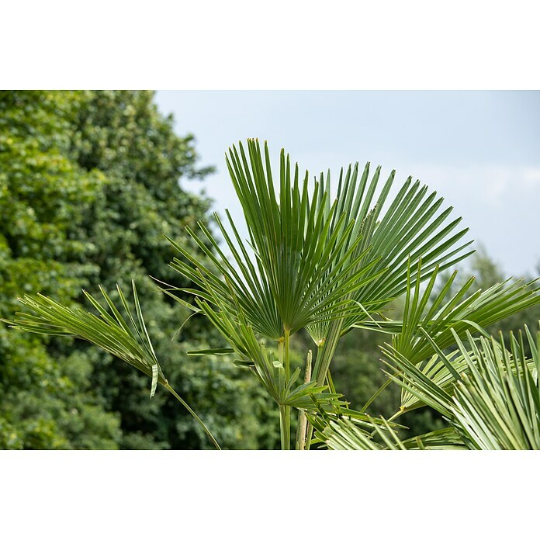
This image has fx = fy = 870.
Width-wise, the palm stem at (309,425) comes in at 2 cm.
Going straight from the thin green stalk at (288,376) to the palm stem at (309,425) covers 44 cm.
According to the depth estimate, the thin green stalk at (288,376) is 283 cm from the camera.
